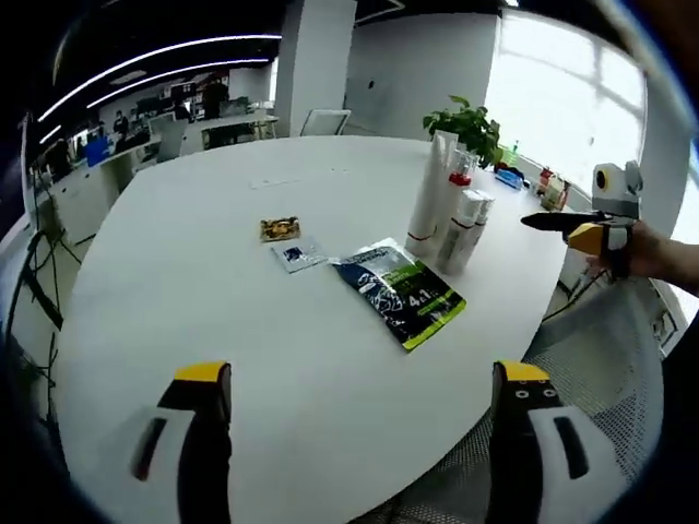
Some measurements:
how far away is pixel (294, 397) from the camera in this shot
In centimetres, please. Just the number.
17.0
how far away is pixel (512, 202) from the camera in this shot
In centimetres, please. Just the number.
71.4
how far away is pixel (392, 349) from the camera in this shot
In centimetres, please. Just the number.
22.1
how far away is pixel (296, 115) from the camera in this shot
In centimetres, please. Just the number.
230.4
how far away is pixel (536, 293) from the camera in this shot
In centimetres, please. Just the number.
31.7
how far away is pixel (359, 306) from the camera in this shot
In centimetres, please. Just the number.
26.0
